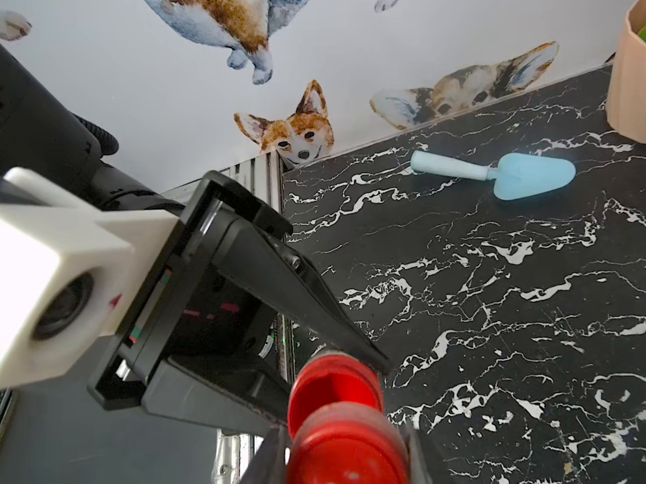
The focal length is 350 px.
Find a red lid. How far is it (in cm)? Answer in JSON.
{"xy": [334, 377], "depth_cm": 12.0}
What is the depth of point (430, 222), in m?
0.470
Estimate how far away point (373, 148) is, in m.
0.561
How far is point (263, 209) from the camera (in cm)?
16.7
